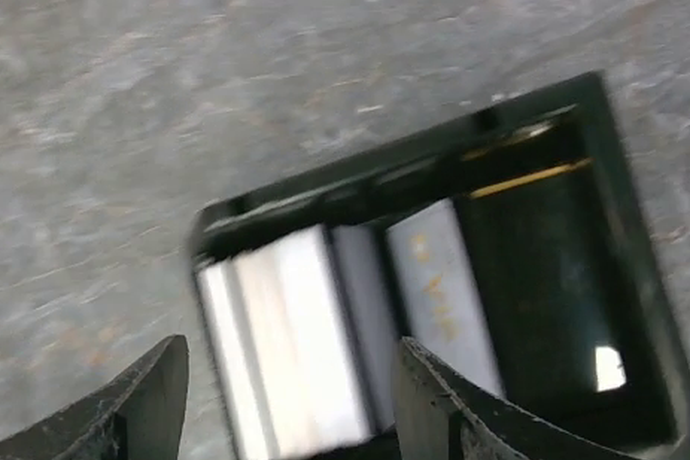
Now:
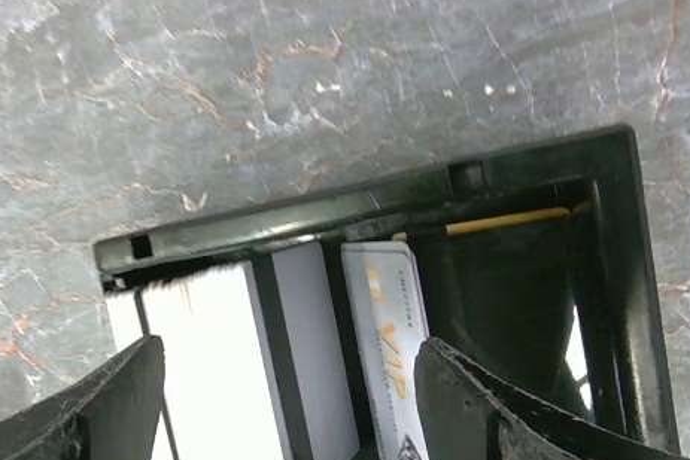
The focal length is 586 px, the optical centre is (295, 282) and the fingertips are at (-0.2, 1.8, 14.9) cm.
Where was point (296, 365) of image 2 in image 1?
[359, 319]
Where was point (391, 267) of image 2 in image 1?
[434, 227]
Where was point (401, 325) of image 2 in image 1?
[446, 274]
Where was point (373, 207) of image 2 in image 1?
[410, 168]
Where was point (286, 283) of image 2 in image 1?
[347, 253]
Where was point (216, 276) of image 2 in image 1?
[294, 241]
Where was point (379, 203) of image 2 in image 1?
[414, 161]
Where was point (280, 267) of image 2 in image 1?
[341, 241]
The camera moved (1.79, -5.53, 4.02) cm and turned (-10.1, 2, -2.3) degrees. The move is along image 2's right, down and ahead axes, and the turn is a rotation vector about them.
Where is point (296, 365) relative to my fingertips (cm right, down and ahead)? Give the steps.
Match in image 1: (359, 319)
Lens distortion: small
Without the rotation = (359, 319) rotated by (10.1, -2, 2.3) degrees = (339, 218)
Disparity in y = 218 - 365 = -147 px
Pixels from centre = 218 - 282 = -64 px
Depth = (focal length * move down - pixels from centre * move ahead) / disparity = (586 * (-5.53) - (-64) * 4.02) / (-147) = (-3240.58 - (-257.28)) / (-147) = -2983.3 / (-147) = 20.3 cm
Right of the camera = (x - centre x) * depth / focal length = (296 - 295) * 20.3 / 586 = 0.0 cm
Down from the camera = (y - centre y) * depth / focal length = (365 - 282) * 20.3 / 586 = 2.9 cm
From the fingertips = (right, down, depth) - fingertips = (0.0, 2.9, 20.3) - (-0.2, 1.8, 14.9) = (0.2, 1.1, 5.4) cm
Between the fingers? no
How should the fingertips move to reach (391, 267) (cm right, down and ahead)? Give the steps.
Match in image 1: (434, 227)
Lens distortion: small
Without the rotation = (434, 227) rotated by (10.1, -2, 2.3) degrees = (421, 126)
Disparity in y = 126 - 267 = -141 px
Pixels from centre = 126 - 282 = -156 px
Depth = (focal length * move down - pixels from centre * move ahead) / disparity = (586 * (-5.53) - (-156) * 4.02) / (-141) = (-3240.58 - (-627.12)) / (-141) = -2613.46 / (-141) = 18.5 cm
Right of the camera = (x - centre x) * depth / focal length = (391 - 295) * 18.5 / 586 = 3.0 cm
Down from the camera = (y - centre y) * depth / focal length = (267 - 282) * 18.5 / 586 = -0.5 cm
From the fingertips = (right, down, depth) - fingertips = (3.0, -0.5, 18.5) - (-0.2, 1.8, 14.9) = (3.2, -2.3, 3.6) cm
Between the fingers? no
